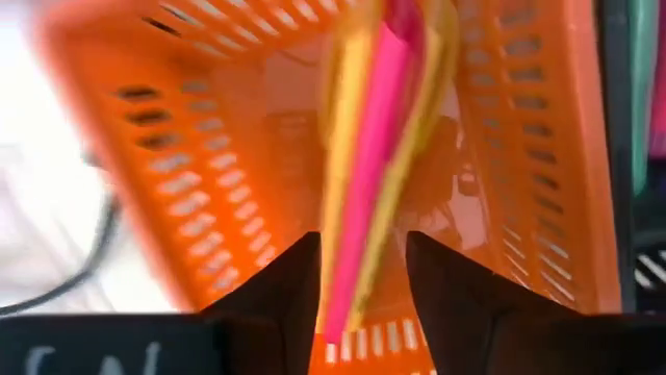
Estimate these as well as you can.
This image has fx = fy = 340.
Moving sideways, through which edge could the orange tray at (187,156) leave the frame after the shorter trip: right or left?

Left.

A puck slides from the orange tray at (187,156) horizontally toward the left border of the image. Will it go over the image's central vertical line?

No.

